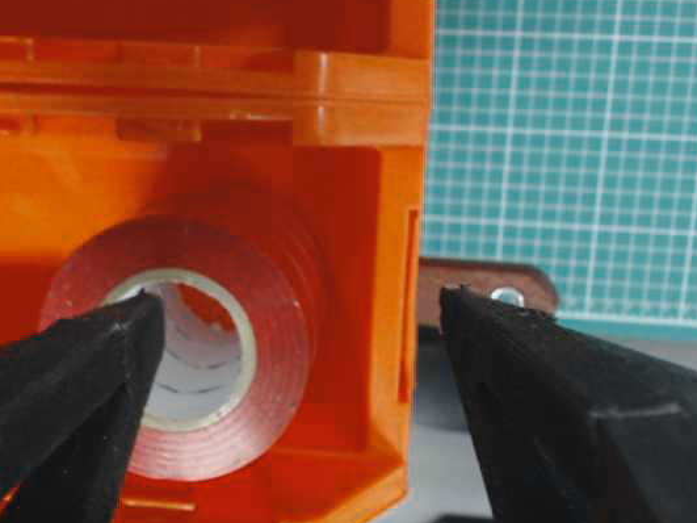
| line length the container rack at column 361, row 120 to the vinyl tape at column 184, row 343 (centimetres) | 8.2 |
| depth of the vinyl tape at column 184, row 343 (centimetres) | 22.5 |
| the container rack at column 361, row 120 range from camera (centimetres) | 18.6 |
| distance the spot at column 181, row 369 to the spot at column 154, row 40 (centimetres) | 9.8 |
| depth at the spot at column 172, row 312 (centimetres) | 22.5 |
| the spot at column 229, row 11 z distance from camera (centimetres) | 23.8 |
| the spot at column 0, row 22 or the spot at column 565, row 443 in front | spot at column 565, row 443 |
